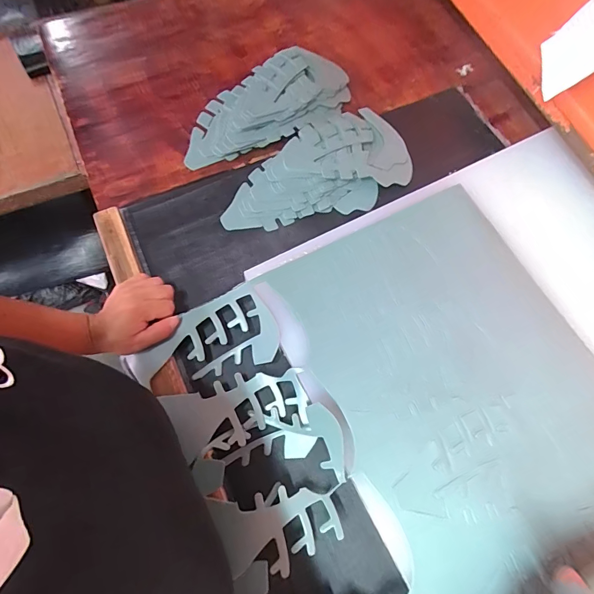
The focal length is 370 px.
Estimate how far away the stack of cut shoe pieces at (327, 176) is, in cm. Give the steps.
Opposite edges: (222, 214), (412, 169)
Real size: about 28.9 cm
Size in the image = sqrt((412 - 222)^2 + (214 - 169)^2) = 195 px
Depth = focal length * real size / size in the image = 370 * 28.9 / 195 = 54.8 cm
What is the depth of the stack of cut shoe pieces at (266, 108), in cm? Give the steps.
Opposite edges: (184, 160), (346, 73)
Real size: about 29.2 cm
Size in the image = sqrt((346 - 184)^2 + (160 - 73)^2) = 184 px
Depth = focal length * real size / size in the image = 370 * 29.2 / 184 = 58.7 cm
